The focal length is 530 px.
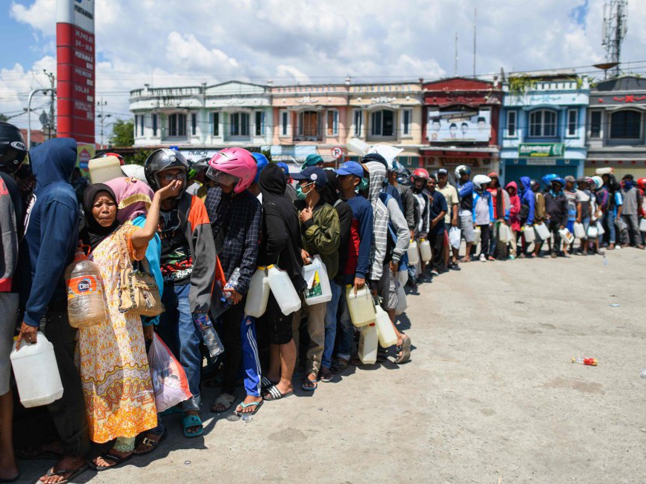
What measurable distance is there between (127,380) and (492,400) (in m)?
2.95

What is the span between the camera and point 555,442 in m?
3.75

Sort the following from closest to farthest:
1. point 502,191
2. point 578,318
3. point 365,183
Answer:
point 365,183 → point 578,318 → point 502,191

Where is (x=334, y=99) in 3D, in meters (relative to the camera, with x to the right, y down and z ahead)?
(0.82, -9.84, 36.38)

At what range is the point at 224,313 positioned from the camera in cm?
437

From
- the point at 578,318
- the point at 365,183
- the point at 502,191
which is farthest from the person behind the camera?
the point at 502,191

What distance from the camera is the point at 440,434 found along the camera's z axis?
12.7 ft

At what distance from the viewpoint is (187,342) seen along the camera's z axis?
383cm

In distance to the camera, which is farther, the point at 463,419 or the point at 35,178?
the point at 463,419

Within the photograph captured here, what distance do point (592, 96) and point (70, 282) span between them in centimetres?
3552

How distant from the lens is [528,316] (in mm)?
7284

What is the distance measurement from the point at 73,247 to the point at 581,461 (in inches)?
140

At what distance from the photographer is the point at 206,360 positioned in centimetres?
531

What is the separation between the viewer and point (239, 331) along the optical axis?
438 centimetres

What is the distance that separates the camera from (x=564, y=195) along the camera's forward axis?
40.7 ft

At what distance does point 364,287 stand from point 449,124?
103 ft

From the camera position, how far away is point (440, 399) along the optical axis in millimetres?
4504

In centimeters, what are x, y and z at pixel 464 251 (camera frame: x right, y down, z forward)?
(386, 26, 1437)

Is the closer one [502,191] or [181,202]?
[181,202]

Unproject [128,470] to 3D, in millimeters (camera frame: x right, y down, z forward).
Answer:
(-1235, 1452, 3338)

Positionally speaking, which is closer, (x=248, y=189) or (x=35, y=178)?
(x=35, y=178)

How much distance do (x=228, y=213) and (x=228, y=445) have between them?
1.73 m

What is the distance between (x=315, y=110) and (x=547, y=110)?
15222 mm
